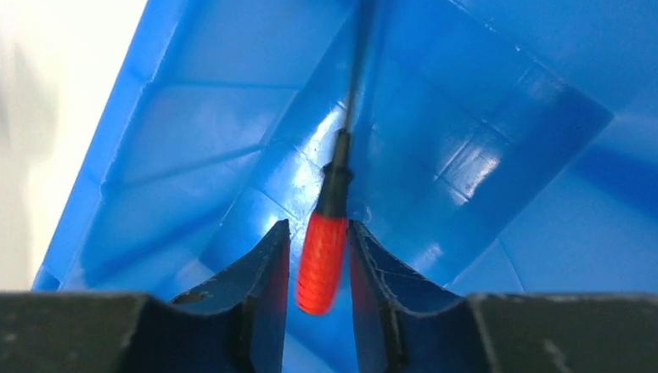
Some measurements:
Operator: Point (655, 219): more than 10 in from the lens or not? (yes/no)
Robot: no
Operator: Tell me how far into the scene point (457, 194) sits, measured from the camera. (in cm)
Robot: approx. 18.6 cm
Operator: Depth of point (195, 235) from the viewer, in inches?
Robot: approx. 8.1 in
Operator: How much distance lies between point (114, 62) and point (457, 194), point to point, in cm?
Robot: approx. 21.6 cm
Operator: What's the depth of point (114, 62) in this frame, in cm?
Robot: approx. 22.2 cm
